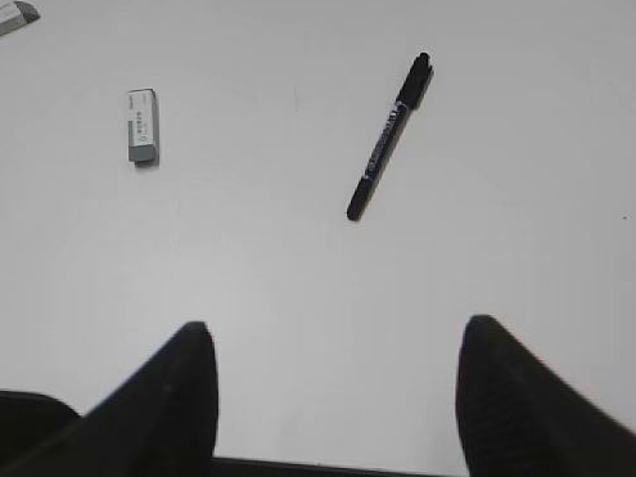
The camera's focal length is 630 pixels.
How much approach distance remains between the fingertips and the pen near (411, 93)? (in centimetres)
Around 31cm
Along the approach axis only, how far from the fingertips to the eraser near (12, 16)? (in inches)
Around 15in
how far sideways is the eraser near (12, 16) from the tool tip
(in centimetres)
Left 22cm
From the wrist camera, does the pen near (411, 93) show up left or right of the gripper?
Right
